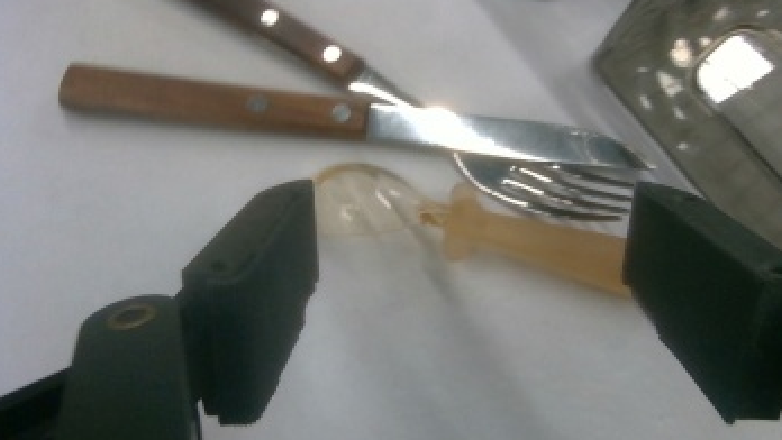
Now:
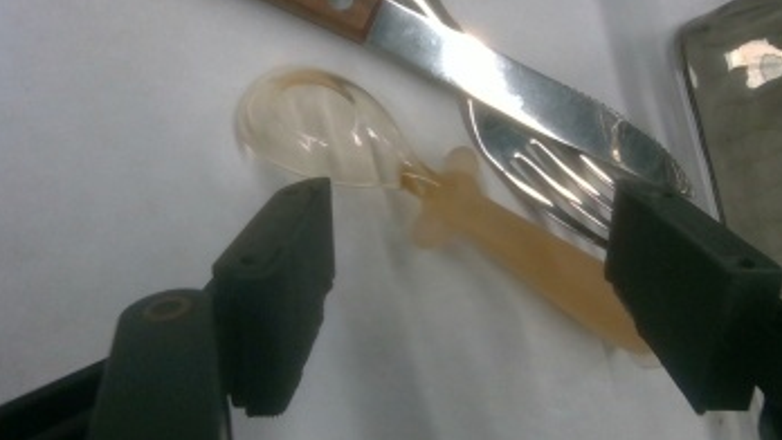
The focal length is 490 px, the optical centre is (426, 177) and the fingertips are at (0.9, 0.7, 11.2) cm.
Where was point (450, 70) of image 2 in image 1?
[432, 137]
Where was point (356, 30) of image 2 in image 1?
[358, 131]
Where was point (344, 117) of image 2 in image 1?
[367, 188]
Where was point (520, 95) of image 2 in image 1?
[490, 137]
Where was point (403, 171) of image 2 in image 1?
[420, 211]
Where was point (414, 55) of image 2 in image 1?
[403, 135]
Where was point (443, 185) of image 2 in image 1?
[454, 211]
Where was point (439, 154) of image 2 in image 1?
[444, 193]
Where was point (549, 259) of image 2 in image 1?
[553, 240]
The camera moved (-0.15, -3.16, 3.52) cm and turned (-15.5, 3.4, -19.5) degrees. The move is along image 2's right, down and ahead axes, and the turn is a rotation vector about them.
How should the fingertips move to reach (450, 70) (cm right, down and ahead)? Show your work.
In image 1: (432, 137)
Lens distortion: small
Corrected for the turn = (432, 137) rotated by (15.5, -3.4, 19.5) degrees = (440, -1)
Disparity in y = -1 − 70 = -71 px
Pixels from centre = -1 − 177 = -178 px
Depth = (focal length × move down − pixels from centre × move ahead) / disparity = (490 × (-3.16) − (-178) × 3.52) / (-71) = (-1548.4 − (-626.56)) / (-71) = -921.84 / (-71) = 13.0 cm
Right of the camera = (x − centre x) × depth / focal length = (450 − 426) × 13.0 / 490 = 0.6 cm
Down from the camera = (y − centre y) × depth / focal length = (70 − 177) × 13.0 / 490 = -2.8 cm
From the fingertips = (right, down, depth) − fingertips = (0.6, -2.8, 13.0) − (0.9, 0.7, 11.2) = (-0.3, -3.5, 1.8) cm
Would closing now pinch that exact spot? no
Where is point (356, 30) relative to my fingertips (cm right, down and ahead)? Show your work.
In image 1: (358, 131)
Lens distortion: small
Corrected for the turn = (358, 131) rotated by (15.5, -3.4, 19.5) degrees = (367, -36)
Disparity in y = -36 − 30 = -66 px
Pixels from centre = -36 − 177 = -213 px
Depth = (focal length × move down − pixels from centre × move ahead) / disparity = (490 × (-3.16) − (-213) × 3.52) / (-66) = (-1548.4 − (-749.76)) / (-66) = -798.64 / (-66) = 12.1 cm
Right of the camera = (x − centre x) × depth / focal length = (356 − 426) × 12.1 / 490 = -1.7 cm
Down from the camera = (y − centre y) × depth / focal length = (30 − 177) × 12.1 / 490 = -3.6 cm
From the fingertips = (right, down, depth) − fingertips = (-1.7, -3.6, 12.1) − (0.9, 0.7, 11.2) = (-2.6, -4.3, 0.9) cm
Would closing now pinch that exact spot? no
